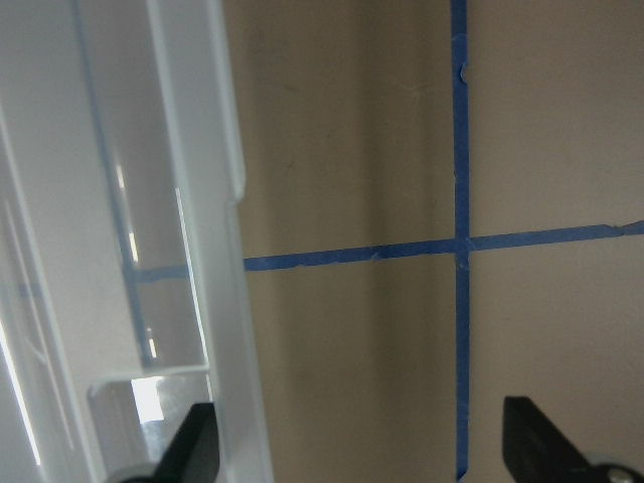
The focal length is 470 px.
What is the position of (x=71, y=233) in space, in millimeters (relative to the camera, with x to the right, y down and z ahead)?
(-170, -5, 315)

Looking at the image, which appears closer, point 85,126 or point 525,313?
point 85,126

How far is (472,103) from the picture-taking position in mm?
304

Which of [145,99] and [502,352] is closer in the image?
[145,99]

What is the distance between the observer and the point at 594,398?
0.369 m

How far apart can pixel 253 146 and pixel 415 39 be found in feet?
0.401

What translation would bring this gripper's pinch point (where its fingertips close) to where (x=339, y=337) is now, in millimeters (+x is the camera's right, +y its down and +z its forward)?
(0, 13, 185)

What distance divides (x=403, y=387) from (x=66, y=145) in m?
0.291

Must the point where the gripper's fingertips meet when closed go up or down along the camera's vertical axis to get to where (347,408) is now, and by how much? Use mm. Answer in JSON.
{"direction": "down", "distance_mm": 71}

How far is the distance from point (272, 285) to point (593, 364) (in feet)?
0.834

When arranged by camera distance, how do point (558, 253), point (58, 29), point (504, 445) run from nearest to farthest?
point (504, 445), point (58, 29), point (558, 253)

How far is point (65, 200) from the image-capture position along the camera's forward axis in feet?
1.014

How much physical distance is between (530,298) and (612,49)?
17.4 cm

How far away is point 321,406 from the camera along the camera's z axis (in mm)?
360

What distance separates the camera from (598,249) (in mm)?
335

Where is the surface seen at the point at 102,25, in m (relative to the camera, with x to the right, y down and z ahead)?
(-0.134, -0.131, 0.282)

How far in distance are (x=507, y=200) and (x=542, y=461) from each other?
232mm

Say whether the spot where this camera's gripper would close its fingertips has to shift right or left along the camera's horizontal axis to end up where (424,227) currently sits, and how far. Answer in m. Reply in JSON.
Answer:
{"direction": "right", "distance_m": 0.058}

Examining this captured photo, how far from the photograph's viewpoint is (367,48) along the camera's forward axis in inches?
11.51

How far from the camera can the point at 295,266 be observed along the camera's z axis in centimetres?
32.9

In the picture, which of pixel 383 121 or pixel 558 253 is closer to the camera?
pixel 383 121

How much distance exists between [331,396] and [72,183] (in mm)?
237

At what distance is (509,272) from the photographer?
0.337 m

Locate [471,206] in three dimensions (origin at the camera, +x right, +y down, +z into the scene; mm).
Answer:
(101, -24, 323)

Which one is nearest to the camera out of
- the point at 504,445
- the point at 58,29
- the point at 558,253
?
the point at 504,445

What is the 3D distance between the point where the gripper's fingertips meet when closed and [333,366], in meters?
0.195

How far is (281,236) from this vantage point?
32.3cm
